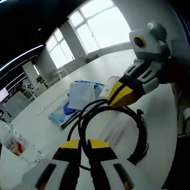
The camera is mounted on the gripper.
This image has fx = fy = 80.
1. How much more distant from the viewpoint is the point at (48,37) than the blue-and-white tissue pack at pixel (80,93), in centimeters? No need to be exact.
290 cm.
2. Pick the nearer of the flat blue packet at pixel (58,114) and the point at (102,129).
The point at (102,129).
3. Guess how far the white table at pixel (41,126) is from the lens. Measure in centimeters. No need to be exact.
29 cm.
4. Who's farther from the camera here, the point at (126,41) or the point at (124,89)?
The point at (126,41).
